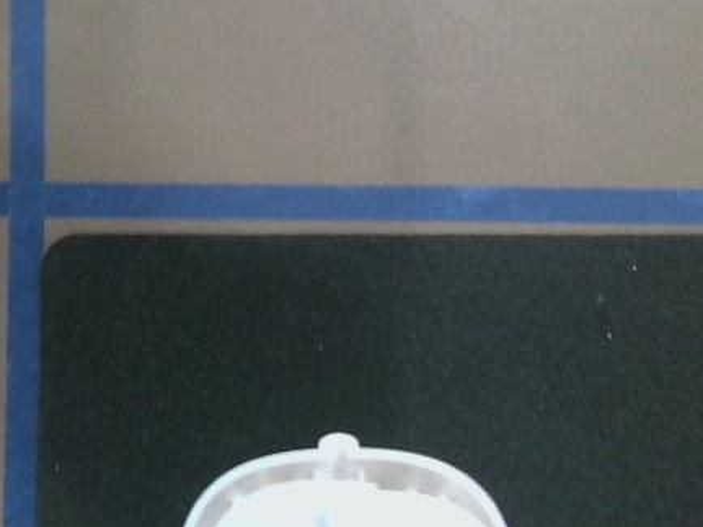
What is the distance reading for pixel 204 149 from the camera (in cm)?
21.0

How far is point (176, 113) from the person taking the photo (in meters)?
0.21

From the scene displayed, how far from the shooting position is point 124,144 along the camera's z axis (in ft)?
0.68

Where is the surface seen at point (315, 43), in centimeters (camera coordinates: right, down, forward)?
(-1.0, -6.1, 21.5)

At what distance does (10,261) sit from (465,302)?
126 mm

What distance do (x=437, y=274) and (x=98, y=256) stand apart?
0.09 metres

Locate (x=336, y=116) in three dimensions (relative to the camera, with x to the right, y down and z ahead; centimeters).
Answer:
(-0.4, -4.1, 21.4)

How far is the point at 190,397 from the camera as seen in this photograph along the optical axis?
20.3 centimetres

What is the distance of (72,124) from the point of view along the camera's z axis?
208mm

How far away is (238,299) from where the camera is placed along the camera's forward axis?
207 millimetres

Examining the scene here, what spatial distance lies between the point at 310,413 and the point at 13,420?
8.2 centimetres

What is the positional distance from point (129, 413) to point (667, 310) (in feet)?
0.49

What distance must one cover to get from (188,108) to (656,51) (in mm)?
131

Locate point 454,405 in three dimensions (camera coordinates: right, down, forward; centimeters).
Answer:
(2.8, 3.9, 20.8)

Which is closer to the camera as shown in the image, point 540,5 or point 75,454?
point 75,454

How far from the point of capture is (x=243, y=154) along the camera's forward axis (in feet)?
0.69

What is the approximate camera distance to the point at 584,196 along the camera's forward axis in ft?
0.71

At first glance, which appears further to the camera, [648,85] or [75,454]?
[648,85]

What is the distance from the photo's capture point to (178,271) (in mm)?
206

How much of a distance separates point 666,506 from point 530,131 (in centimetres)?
11.0

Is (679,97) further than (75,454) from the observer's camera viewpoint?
Yes
